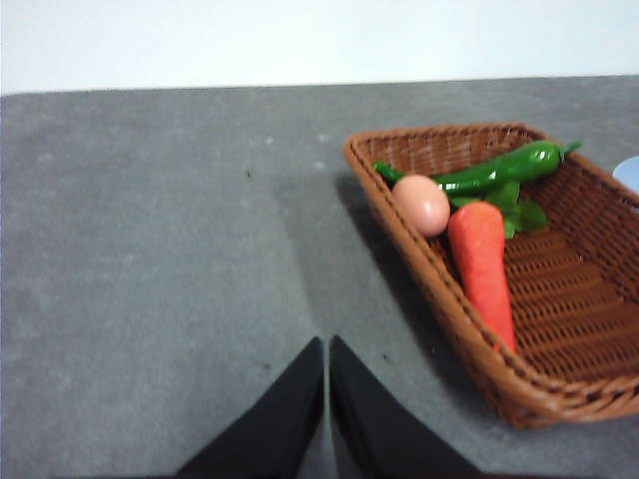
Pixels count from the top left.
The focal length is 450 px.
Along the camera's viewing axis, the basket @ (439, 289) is 25.1 cm out.
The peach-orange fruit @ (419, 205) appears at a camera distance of 35.3 cm.
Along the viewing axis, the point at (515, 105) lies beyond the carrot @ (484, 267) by 38.5 cm.
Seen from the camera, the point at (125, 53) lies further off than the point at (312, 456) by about 42.3 cm.
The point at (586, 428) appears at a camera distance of 25.7 cm.
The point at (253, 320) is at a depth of 31.6 cm.
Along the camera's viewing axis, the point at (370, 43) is 71.7 cm out.
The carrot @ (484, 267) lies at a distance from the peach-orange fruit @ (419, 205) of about 7.7 cm.
